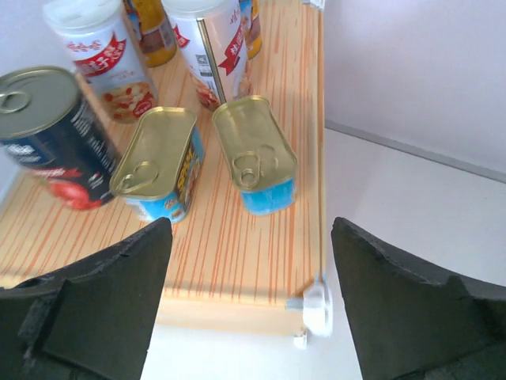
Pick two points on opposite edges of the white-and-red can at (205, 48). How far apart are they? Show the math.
Actual span ≈ 6.1 cm
Endpoints: (184, 56), (243, 34)
Span in pixels = √((243 − 184)² + (56 − 34)²) = 63 px
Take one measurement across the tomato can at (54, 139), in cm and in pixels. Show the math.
Actual span ≈ 6.6 cm
Endpoints: (17, 161), (95, 115)
Span in pixels = √((95 − 17)² + (161 − 115)²) = 91 px
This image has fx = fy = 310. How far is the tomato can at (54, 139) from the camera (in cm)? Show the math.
Distance = focal length × actual span / span in pixels = 310 × 6.6 / 91 = 22.5 cm
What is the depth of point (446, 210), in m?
0.602
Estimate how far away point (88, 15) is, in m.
0.256
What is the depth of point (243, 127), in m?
0.275
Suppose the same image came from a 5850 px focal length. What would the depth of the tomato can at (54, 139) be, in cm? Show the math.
Distance = focal length × actual span / span in pixels = 5850 × 6.6 / 91 = 424.3 cm
